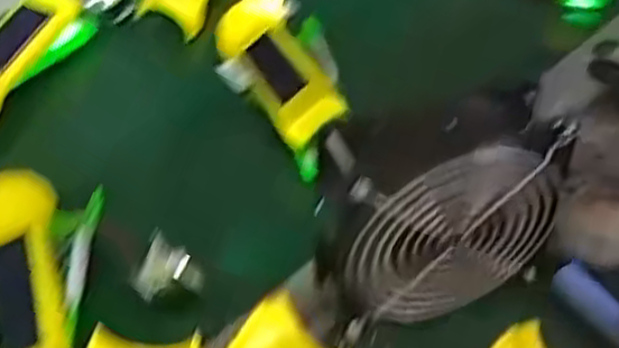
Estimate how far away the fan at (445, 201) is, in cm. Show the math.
Endpoints: (319, 213), (556, 213)
Real size ~ 12.0 cm
Size in pixels = 556 - 319 = 237 px
Focal length ~ 830 px
Distance from the camera = focal length * real size / size in pixels = 830 * 12.0 / 237 = 42.0 cm
